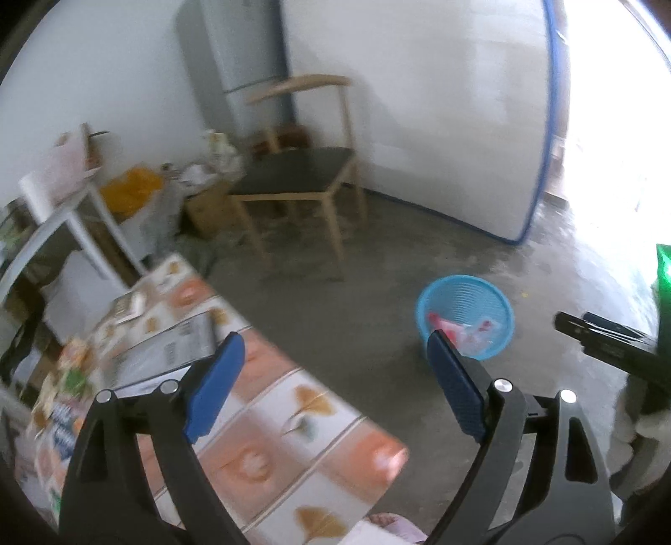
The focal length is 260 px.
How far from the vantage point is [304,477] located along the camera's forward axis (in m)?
0.178

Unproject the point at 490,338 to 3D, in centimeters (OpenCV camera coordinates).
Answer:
(40.3, 18.7, 57.1)

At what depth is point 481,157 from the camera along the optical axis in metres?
0.865

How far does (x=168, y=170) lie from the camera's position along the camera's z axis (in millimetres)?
1485

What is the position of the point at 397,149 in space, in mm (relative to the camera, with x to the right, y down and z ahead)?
(294, -569, 1138)

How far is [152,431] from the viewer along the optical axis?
46 mm

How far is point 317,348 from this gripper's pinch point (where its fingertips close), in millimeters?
727

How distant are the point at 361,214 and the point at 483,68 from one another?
84.7 cm

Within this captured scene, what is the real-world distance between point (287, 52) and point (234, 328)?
65.80 inches

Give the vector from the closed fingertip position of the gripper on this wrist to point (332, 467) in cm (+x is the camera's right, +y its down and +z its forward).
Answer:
(-0.4, 14.9, 5.4)

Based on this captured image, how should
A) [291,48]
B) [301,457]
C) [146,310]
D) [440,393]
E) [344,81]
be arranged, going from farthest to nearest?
[291,48] → [344,81] → [440,393] → [146,310] → [301,457]

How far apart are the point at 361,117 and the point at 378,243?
665 millimetres

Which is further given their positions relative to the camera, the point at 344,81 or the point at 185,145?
the point at 185,145

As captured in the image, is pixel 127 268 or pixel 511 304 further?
pixel 127 268

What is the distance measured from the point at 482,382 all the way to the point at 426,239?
3.588ft

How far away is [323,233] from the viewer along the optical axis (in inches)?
49.08

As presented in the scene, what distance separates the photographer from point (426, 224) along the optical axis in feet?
3.846

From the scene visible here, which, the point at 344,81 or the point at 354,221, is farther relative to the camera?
the point at 354,221

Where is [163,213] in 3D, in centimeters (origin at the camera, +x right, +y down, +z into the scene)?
(-90.9, -28.0, 110.7)

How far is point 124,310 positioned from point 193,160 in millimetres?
1857

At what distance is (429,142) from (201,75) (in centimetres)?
158.4

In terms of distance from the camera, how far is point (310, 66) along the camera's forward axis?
115.2 cm

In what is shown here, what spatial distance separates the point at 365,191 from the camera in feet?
4.805

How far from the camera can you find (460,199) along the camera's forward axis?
1057mm

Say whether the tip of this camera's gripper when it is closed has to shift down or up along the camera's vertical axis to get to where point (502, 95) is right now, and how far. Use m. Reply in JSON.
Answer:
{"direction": "up", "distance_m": 0.668}

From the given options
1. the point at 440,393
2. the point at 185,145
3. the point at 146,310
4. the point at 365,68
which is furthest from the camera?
the point at 185,145

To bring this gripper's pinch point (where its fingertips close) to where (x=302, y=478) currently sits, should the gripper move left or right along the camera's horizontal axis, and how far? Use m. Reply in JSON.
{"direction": "left", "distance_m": 0.032}
